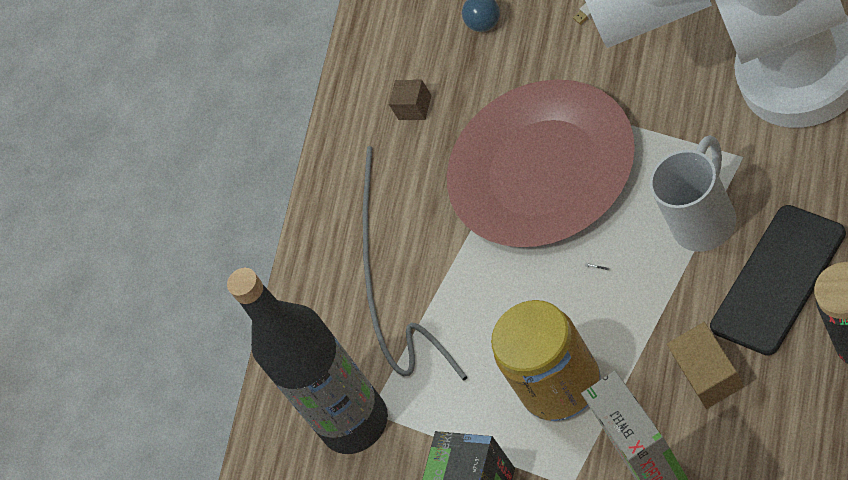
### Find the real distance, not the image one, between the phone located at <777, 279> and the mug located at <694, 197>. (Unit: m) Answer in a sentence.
The actual distance between the phone located at <777, 279> and the mug located at <694, 197> is close to 0.14m.

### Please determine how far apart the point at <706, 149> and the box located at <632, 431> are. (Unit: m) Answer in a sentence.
The Euclidean distance from the point at <706, 149> to the box located at <632, 431> measures 0.38m.

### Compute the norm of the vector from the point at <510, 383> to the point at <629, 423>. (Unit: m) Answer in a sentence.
A straight line from the point at <510, 383> to the point at <629, 423> would be 0.22m long.

